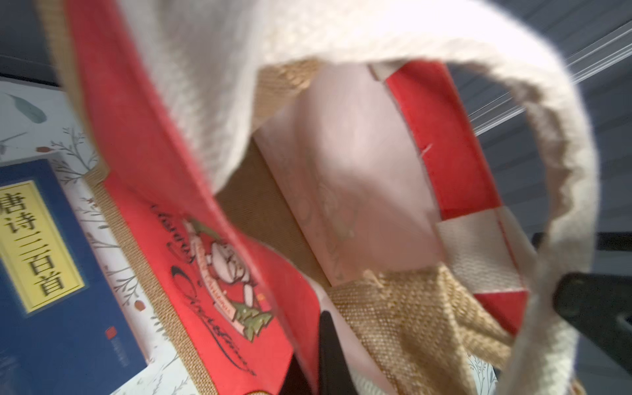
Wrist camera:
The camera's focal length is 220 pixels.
Report the depth value at the surface at (109, 366). Report lengths in centimetres.

roughly 17 centimetres

Estimate depth: the surface at (191, 346). Report lengths in centimetres.

roughly 19 centimetres

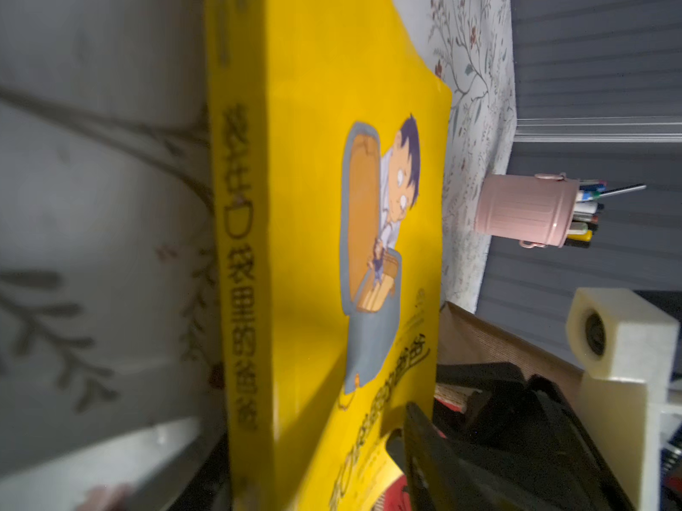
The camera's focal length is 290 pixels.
Report the depth value at the surface at (232, 488). Report lengths in centimetres.

roughly 7 centimetres

Estimate depth: the surface at (328, 83). Report lengths in centimetres.

roughly 6 centimetres

